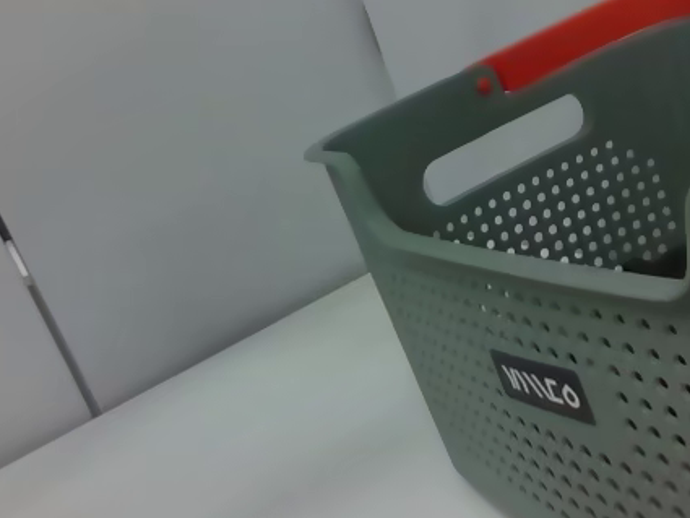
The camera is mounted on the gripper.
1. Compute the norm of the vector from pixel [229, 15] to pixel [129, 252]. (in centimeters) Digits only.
22.6
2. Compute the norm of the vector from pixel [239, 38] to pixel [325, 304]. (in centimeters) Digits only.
25.0
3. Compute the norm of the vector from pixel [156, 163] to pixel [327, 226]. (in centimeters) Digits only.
17.4
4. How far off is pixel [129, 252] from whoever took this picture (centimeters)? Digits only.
86.0
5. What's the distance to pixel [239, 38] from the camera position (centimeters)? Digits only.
86.5
